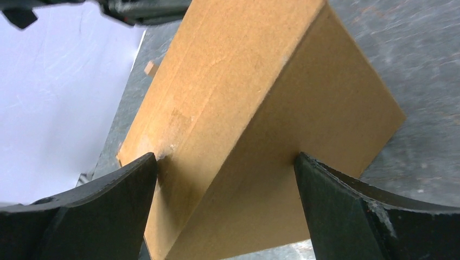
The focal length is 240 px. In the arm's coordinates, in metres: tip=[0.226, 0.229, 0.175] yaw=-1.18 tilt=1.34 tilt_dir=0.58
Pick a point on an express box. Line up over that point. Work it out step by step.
Express box: at (244, 81)
Where the gripper would land: (226, 157)
Error right in the picture ≈ 0.037 m
Error up in the picture ≈ 0.025 m
Picture right, in the arm's axes = (cos(yaw), sin(yaw)) = (cos(-1.18), sin(-1.18)) = (0.381, -0.925)
Picture up, in the arm's axes = (-sin(yaw), cos(yaw)) = (0.925, 0.381)
Move = error right × picture right + error up × picture up = 0.037 × (0.381, -0.925) + 0.025 × (0.925, 0.381) = (0.037, -0.025) m
Target = tip + move = (0.226, 0.229) + (0.037, -0.025) = (0.263, 0.204) m
Length of the move = √(0.037² + (-0.025)²) = 0.045 m
Lined up already (within 0.02 m)? 0.045 ≥ 0.02, so no
